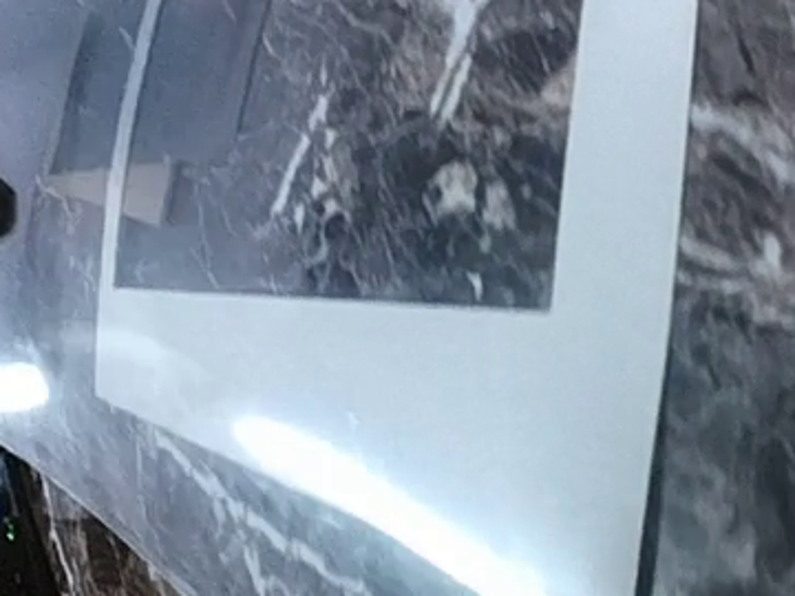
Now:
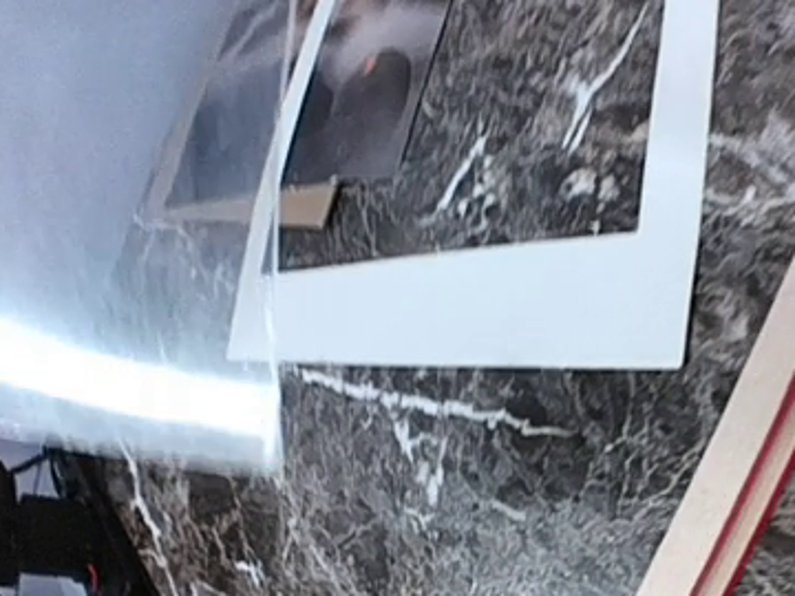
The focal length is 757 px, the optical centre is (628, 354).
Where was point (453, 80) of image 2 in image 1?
out of view
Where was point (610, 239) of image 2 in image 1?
[504, 319]
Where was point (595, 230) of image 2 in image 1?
[476, 292]
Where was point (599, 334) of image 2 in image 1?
[487, 501]
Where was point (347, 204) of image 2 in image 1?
[187, 193]
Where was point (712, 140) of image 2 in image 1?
[694, 115]
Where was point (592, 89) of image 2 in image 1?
[478, 4]
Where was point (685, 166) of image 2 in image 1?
[642, 174]
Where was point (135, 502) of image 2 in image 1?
[52, 534]
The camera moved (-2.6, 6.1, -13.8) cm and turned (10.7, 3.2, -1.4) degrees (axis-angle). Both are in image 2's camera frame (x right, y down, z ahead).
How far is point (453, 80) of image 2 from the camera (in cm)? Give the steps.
Same point in image 1: out of view, so can't triangulate
Depth by eye ≈ 35.3 cm
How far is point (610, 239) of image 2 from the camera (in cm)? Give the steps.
Same point in image 1: (504, 319)
Lens distortion: small
With the camera's turn undone = (504, 319) rotated by (-10.7, -3.2, 1.4) degrees = (458, 458)
Disparity in y = 458 − 239 = 219 px
Pixels from centre = 458 − 354 = 104 px
Depth = (focal length × move down − pixels from centre × move ahead) / disparity = (757 × 6.1 − 104 × (-13.8)) / 219 = (4617.7 − (-1435.2)) / 219 = 6052.9 / 219 = 27.6 cm
